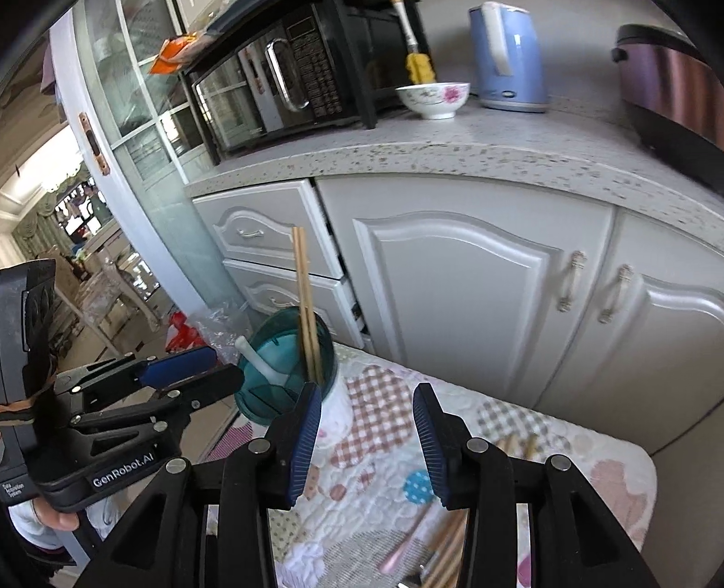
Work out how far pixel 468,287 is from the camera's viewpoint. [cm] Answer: 43.2 cm
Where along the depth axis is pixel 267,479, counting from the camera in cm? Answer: 6.2 cm
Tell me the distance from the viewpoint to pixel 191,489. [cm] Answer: 5.4 cm
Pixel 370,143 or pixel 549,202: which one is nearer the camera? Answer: pixel 549,202
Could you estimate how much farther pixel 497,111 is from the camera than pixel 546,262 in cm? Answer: 10.9 cm
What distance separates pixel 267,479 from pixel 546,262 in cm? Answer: 38.7 cm
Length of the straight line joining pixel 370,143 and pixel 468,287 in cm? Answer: 26.1 cm
